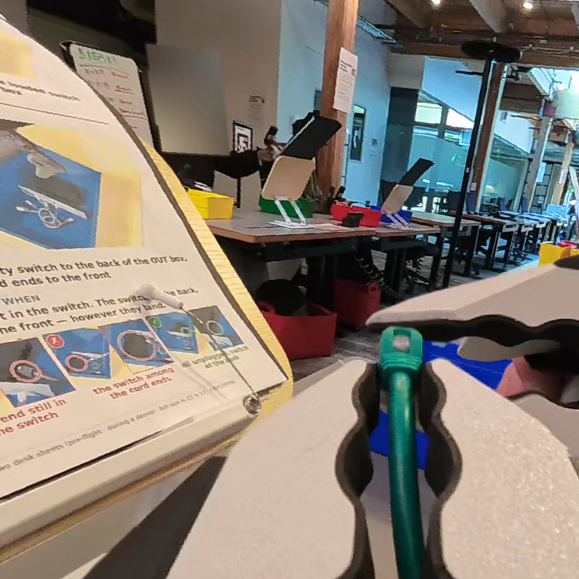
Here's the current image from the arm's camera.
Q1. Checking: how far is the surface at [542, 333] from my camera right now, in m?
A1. 0.152 metres

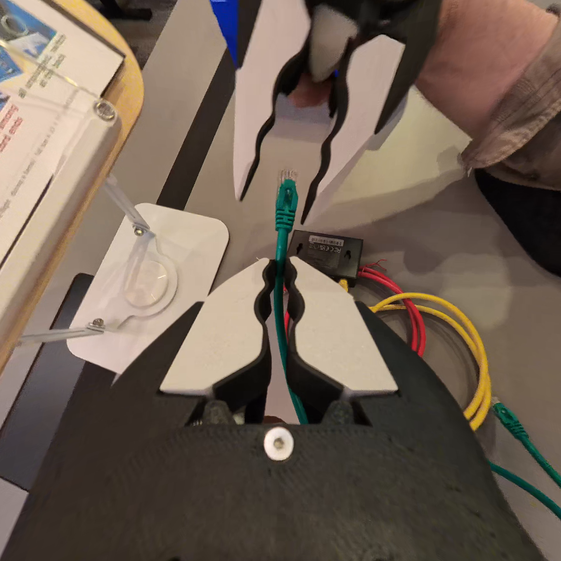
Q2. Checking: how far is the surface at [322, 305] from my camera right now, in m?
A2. 0.091 metres

